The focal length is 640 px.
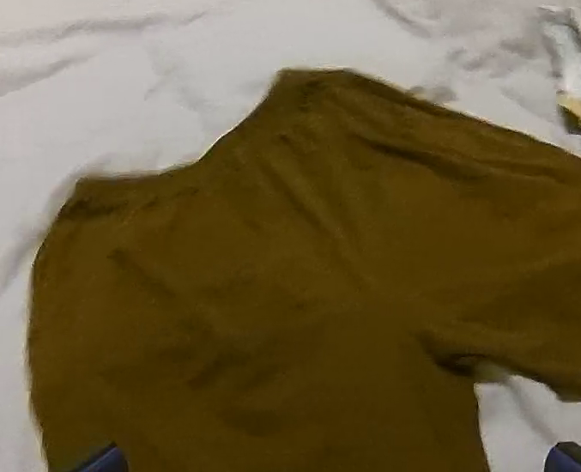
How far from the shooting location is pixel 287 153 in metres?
0.56

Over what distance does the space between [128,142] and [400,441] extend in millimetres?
358

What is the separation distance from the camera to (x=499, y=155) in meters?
0.55

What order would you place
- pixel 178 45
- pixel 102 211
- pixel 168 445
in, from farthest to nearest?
1. pixel 178 45
2. pixel 102 211
3. pixel 168 445

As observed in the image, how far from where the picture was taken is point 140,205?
20.13 inches

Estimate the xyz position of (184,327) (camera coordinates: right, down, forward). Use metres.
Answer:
(-0.070, 0.059, 0.418)

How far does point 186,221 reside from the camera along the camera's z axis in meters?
0.49

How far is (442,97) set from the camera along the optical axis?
0.64 meters

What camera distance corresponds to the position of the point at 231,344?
41.2 centimetres

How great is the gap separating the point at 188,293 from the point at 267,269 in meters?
0.06

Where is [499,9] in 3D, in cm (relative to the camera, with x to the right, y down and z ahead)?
(24.2, -27.7, 71.4)

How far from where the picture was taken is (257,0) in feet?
2.42

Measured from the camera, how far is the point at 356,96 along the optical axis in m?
0.61

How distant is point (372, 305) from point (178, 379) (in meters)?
0.14

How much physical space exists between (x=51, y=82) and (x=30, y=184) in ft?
0.48

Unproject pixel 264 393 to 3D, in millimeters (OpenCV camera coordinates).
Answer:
(-17, 97, 393)

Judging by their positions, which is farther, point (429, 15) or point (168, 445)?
point (429, 15)

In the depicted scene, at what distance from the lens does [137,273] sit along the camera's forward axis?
0.45 meters

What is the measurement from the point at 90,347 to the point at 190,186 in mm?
172

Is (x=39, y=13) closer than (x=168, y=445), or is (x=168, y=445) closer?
(x=168, y=445)

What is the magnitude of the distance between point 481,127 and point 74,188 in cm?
36.9

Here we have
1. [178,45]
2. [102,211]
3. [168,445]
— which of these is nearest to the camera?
[168,445]
